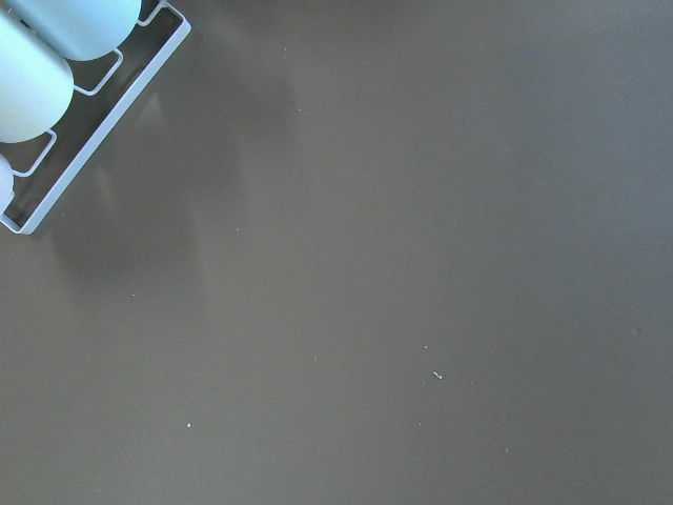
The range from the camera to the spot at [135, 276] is 0.409m.
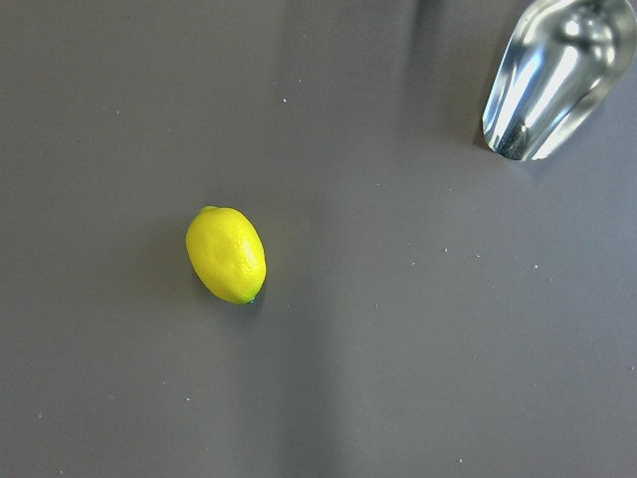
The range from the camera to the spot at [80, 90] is 0.461m.
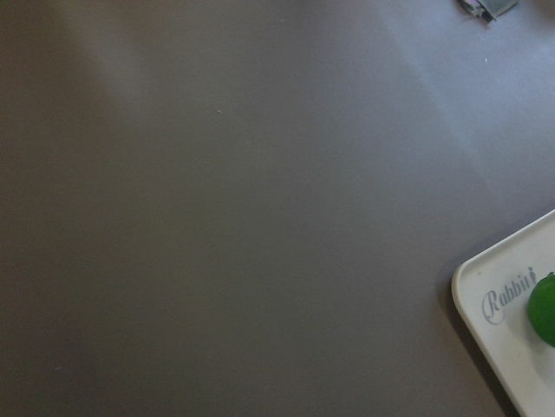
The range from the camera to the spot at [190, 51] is 0.373m.
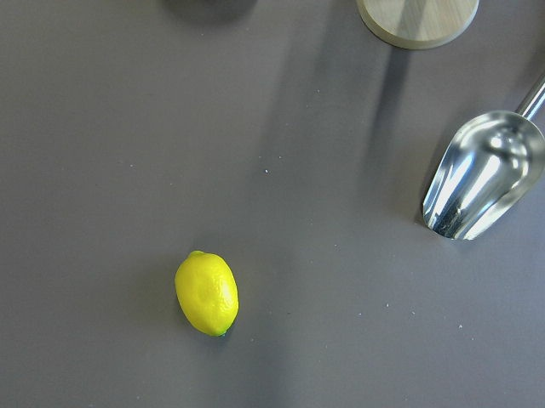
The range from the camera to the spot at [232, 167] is 0.478m.
